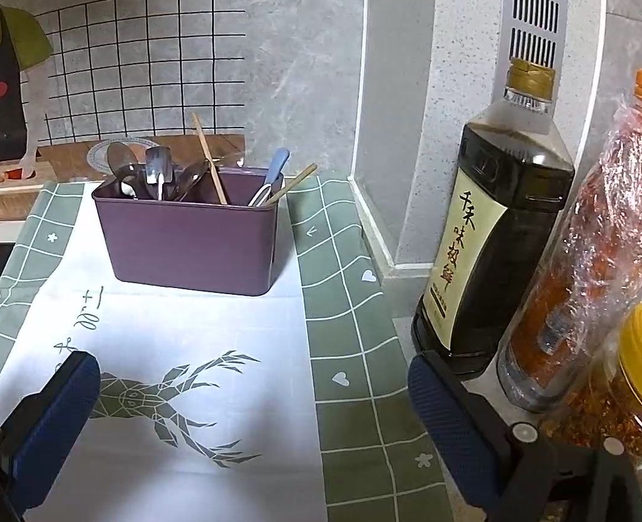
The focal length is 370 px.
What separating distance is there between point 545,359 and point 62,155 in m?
0.615

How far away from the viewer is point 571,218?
0.231 metres

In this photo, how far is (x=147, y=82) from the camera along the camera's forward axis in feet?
1.275

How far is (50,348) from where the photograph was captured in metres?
0.284

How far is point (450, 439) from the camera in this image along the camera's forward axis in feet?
0.276

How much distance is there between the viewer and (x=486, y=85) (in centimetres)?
26.3

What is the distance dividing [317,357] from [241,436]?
10.3 centimetres

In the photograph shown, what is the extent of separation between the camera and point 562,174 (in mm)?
201

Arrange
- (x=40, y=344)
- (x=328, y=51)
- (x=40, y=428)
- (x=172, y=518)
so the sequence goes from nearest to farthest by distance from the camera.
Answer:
(x=40, y=428)
(x=172, y=518)
(x=40, y=344)
(x=328, y=51)

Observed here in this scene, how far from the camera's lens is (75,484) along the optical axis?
0.191m

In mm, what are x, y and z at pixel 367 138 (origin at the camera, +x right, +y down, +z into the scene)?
(61, -148, 440)

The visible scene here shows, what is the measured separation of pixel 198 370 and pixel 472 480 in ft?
0.897

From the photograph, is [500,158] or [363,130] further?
[363,130]

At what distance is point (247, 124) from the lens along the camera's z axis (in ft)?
1.464

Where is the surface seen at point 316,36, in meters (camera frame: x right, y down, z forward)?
(0.005, -0.268, 0.392)

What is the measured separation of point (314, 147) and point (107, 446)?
1.371 ft

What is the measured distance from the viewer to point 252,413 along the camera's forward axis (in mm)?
275

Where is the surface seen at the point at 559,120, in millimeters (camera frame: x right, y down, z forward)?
(232, -125, 283)

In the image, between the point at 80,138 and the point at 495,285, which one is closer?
the point at 495,285

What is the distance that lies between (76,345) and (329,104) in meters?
0.404

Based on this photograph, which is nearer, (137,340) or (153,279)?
(137,340)

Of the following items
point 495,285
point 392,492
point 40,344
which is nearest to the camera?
point 392,492

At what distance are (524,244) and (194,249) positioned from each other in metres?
0.289
